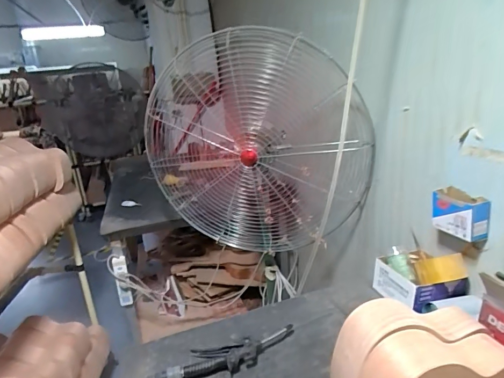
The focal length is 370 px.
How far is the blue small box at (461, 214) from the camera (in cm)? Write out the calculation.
Edges: (432, 214), (490, 214)
True size ~ 13.1 cm
Size in pixels = 490 - 432 = 58 px
Distance = focal length * true size / size in pixels = 370 * 13.1 / 58 = 83.6 cm
